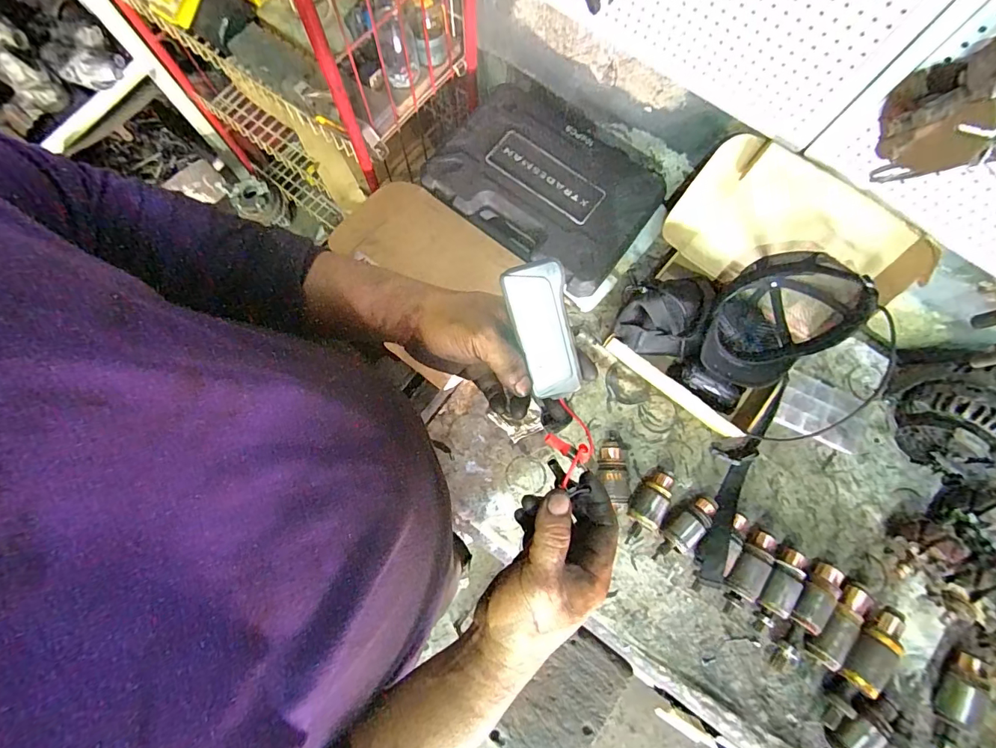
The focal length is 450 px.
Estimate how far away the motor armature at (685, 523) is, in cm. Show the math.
Endpoints: (699, 494), (655, 559)
True span ≈ 13.0 cm
Span in pixels = √((699 - 655)² + (559 - 494)²) = 78 px
Depth = focal length × true span / span in pixels = 450 × 13.0 / 78 = 75.0 cm
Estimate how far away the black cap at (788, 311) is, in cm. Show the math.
Endpoints: (707, 371), (866, 275)
True span ≈ 29.7 cm
Span in pixels = √((866 - 707)² + (371 - 275)²) = 186 px
Depth = focal length × true span / span in pixels = 450 × 29.7 / 186 = 71.9 cm
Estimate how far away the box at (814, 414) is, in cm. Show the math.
Endpoints: (770, 428), (855, 447)
True span ≈ 15.5 cm
Span in pixels = √((855 - 770)² + (447 - 428)²) = 87 px
Depth = focal length × true span / span in pixels = 450 × 15.5 / 87 = 80.2 cm
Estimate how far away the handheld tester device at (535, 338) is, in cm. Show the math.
Endpoints: (528, 263), (559, 398)
True span ≈ 11.1 cm
Span in pixels = √((559 - 528)² + (398 - 263)²) = 139 px
Depth = focal length × true span / span in pixels = 450 × 11.1 / 139 = 35.9 cm
